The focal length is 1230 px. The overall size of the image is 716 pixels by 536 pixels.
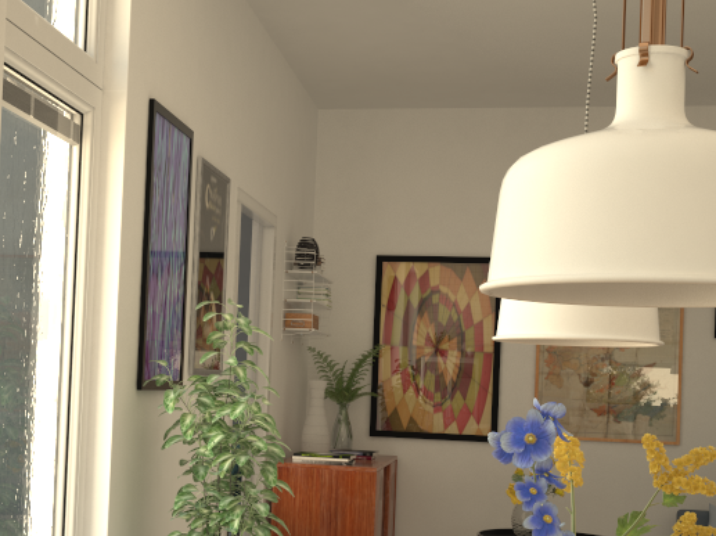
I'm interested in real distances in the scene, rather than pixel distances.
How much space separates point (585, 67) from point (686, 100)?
101 centimetres

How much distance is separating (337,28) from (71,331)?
2.83 metres

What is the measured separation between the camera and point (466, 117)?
308 inches

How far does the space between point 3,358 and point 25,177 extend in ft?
1.71

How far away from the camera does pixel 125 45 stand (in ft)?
13.1

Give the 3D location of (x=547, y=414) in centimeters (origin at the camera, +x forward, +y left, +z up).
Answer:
(105, -16, -12)

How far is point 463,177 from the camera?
7.78 metres

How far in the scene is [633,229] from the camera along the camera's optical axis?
31.7 inches

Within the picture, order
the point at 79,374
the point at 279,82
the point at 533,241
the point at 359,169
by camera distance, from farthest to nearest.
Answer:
1. the point at 359,169
2. the point at 279,82
3. the point at 79,374
4. the point at 533,241

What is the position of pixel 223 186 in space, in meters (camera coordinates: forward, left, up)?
(5.28, 0.58, 0.35)

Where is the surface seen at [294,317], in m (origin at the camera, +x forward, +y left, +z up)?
(6.85, 0.36, -0.28)

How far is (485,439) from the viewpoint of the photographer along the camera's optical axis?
298 inches

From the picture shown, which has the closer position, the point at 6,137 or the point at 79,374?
the point at 6,137

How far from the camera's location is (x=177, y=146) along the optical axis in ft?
14.8

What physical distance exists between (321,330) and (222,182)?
2.67 meters

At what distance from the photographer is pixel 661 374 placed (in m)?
7.51

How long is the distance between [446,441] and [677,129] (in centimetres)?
690

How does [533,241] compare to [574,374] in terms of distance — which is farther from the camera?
[574,374]

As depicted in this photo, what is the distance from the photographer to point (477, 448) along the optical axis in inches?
299

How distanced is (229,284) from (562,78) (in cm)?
256

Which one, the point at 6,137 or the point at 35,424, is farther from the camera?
the point at 35,424

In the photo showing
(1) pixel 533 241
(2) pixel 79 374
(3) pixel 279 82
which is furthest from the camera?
(3) pixel 279 82

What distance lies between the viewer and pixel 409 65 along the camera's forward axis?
6830 mm
